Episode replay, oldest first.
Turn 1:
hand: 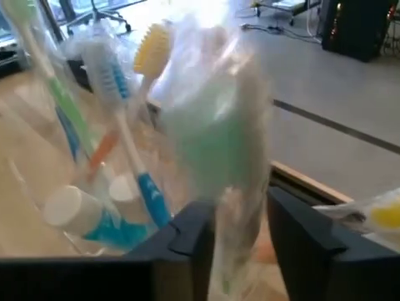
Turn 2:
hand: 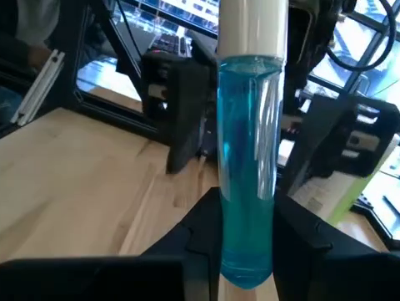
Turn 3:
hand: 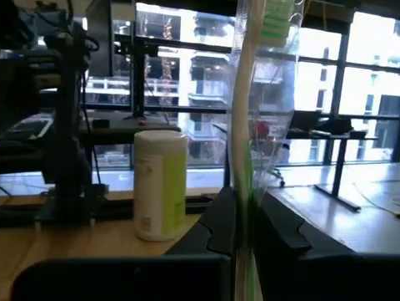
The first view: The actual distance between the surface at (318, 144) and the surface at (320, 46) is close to 1.41 m.
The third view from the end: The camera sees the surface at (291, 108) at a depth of 1.76 m.
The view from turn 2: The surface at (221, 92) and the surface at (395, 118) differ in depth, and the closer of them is the surface at (221, 92).
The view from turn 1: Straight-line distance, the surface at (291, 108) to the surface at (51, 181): 1.69 m.
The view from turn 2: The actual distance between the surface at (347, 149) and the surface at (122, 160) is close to 0.38 m.
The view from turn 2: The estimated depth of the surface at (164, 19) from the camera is 3.39 m.
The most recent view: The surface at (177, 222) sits 0.56 m from the camera.
